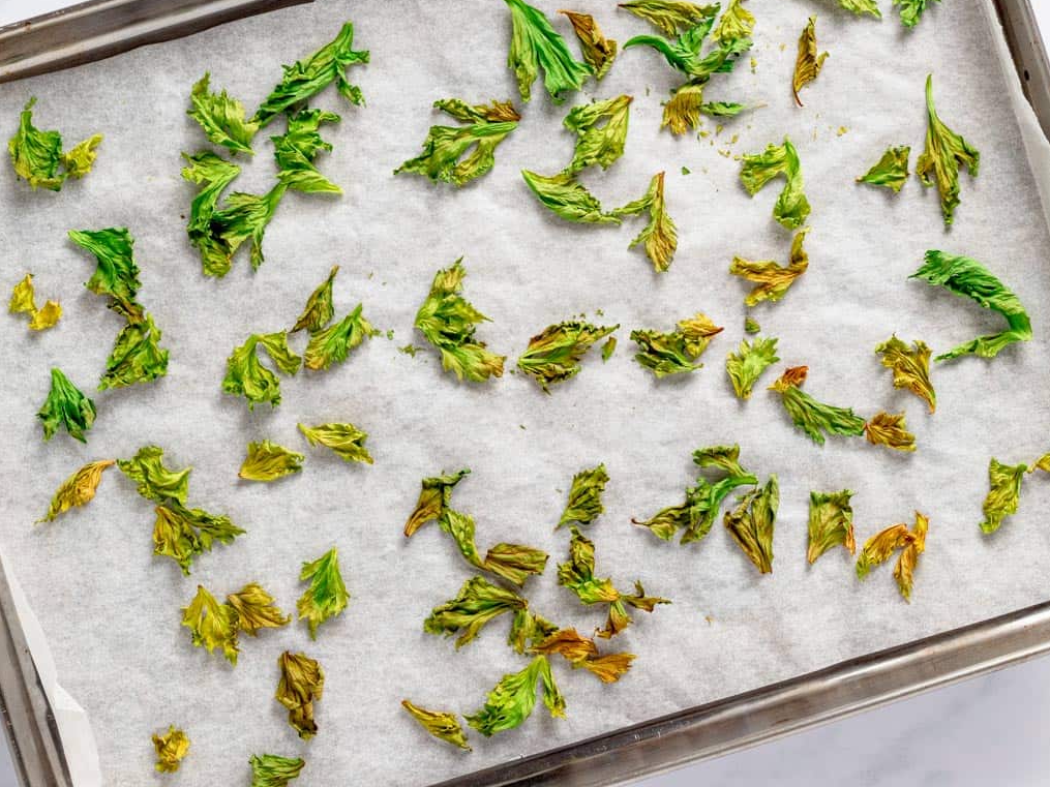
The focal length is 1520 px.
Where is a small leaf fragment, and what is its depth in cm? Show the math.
Location: (943, 158)
Edge pixels: (930, 73), (954, 221)
Apparent size = √((954 − 930)² + (221 − 73)²) = 150 px
Real size ≈ 5.3 cm
Depth = focal length × real size ÷ apparent size = 1520 × 5.3 ÷ 150 = 53.7 cm
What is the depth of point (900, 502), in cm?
54.3
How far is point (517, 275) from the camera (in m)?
0.539
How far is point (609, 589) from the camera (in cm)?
53.5
